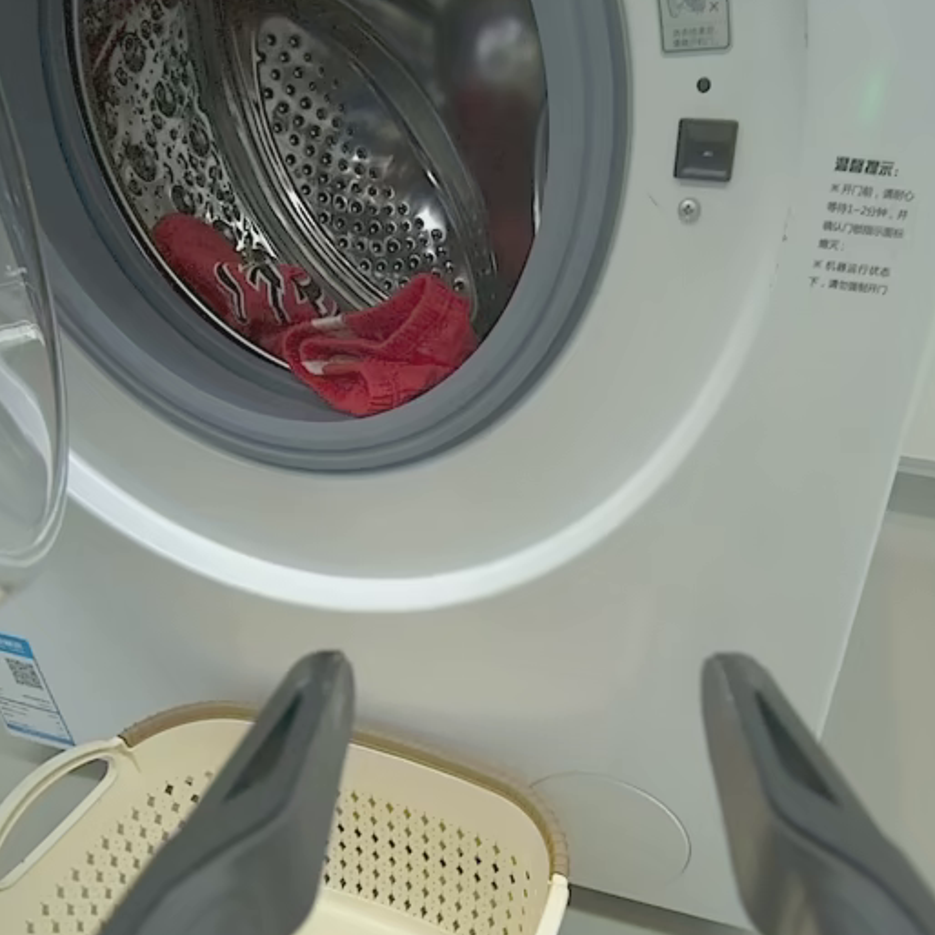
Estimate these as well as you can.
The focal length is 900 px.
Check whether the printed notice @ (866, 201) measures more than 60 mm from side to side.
No

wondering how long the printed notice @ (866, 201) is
44 mm

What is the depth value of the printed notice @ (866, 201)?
300 mm

